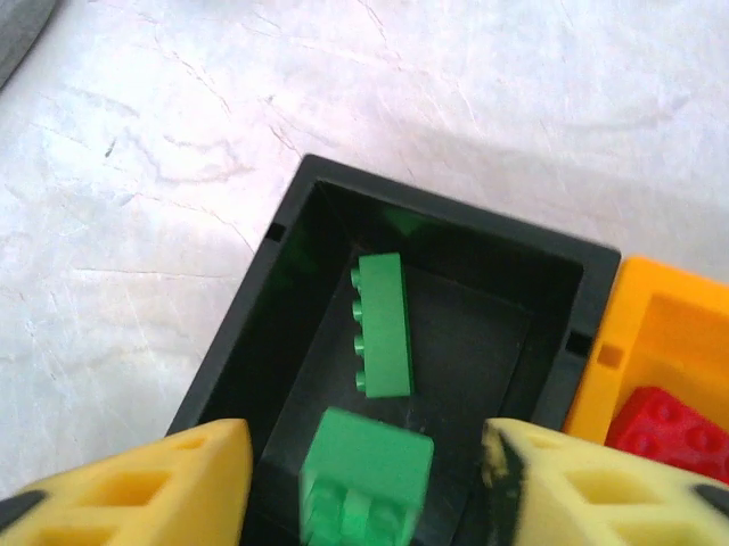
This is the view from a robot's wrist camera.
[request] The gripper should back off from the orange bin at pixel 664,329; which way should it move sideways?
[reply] left
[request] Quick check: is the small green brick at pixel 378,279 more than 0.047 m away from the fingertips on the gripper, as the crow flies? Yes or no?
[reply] yes
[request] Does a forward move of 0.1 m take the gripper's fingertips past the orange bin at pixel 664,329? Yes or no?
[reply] yes
